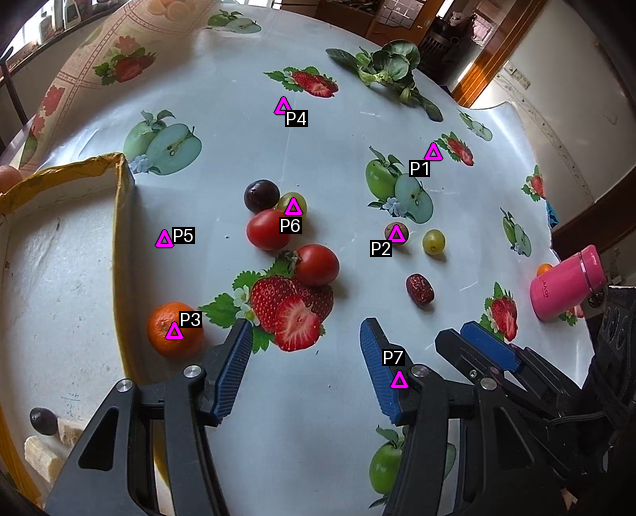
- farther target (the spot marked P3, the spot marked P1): the spot marked P1
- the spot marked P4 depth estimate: 23 cm
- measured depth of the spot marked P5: 17 cm
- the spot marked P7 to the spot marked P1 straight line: 33 cm
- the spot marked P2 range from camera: 21 cm
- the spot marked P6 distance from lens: 18 cm
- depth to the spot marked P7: 7 cm
